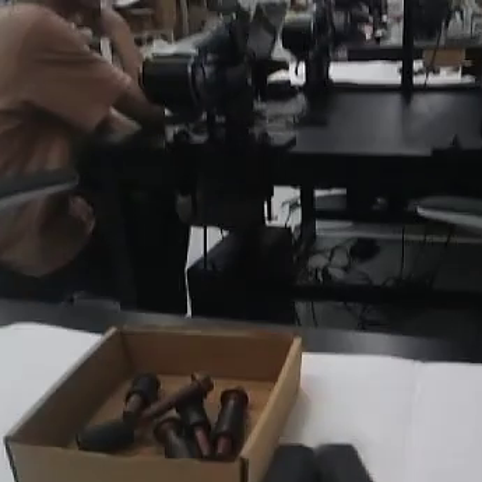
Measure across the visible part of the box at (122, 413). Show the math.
True size ≈ 16.1 cm
Edge pixels: (33, 407), (283, 425)
Apparent size = √((283 - 33)² + (425 - 407)²) = 251 px
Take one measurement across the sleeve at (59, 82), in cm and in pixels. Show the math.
True size ≈ 15.8 cm
Edge pixels: (41, 108), (87, 47)
Apparent size = √((87 - 41)² + (108 - 47)²) = 76 px
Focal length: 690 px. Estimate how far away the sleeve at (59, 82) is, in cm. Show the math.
Distance = focal length × true size / apparent size = 690 × 15.8 / 76 = 143.4 cm
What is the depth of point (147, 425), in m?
0.47
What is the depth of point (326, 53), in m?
2.00
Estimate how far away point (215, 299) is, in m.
1.77
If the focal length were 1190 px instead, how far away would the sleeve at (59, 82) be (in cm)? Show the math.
Distance = focal length × true size / apparent size = 1190 × 15.8 / 76 = 247.4 cm
